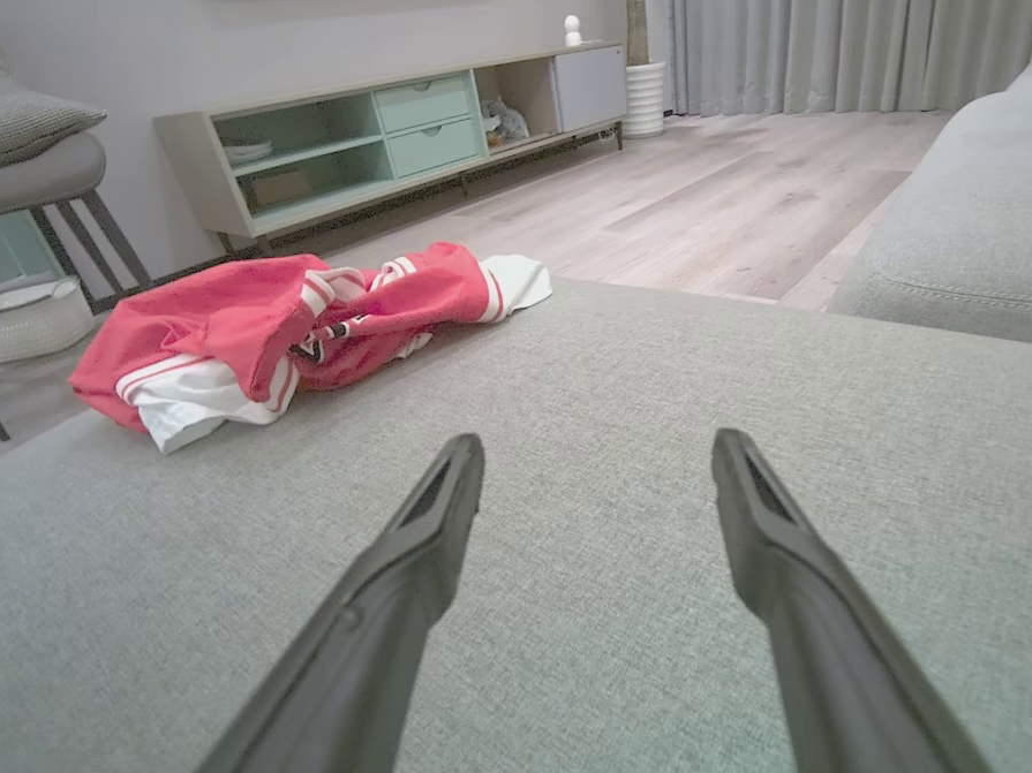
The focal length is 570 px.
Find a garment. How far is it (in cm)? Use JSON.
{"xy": [269, 327], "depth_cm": 28.1}
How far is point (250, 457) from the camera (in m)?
0.30
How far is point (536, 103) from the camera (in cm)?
252.9
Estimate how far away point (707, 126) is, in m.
3.19
